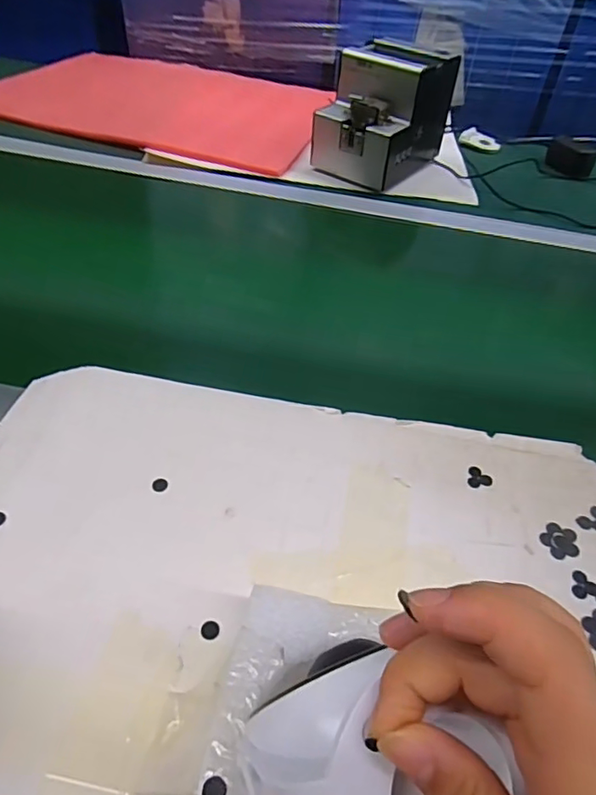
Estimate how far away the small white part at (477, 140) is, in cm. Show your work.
Opposite edges: (460, 132), (499, 150)
Real span: about 7.4 cm
Span in pixels = sqrt((499 - 460)^2 + (150 - 132)^2) = 43 px
Focal length: about 520 px
Distance from the camera = focal length * real span / span in pixels = 520 * 7.4 / 43 = 89.5 cm
